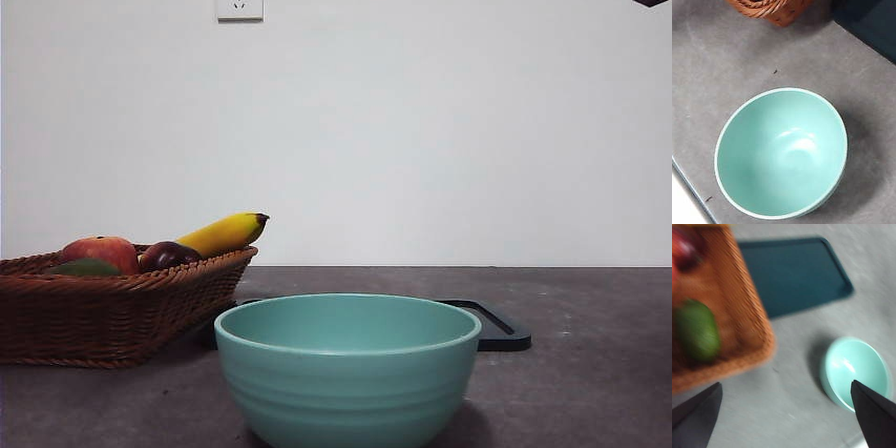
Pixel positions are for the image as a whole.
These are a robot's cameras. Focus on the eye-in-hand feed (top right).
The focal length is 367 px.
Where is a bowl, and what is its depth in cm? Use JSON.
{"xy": [781, 153], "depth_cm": 37.1}
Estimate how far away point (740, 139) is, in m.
0.35
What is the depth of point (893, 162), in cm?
33.5
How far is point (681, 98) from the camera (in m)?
0.45
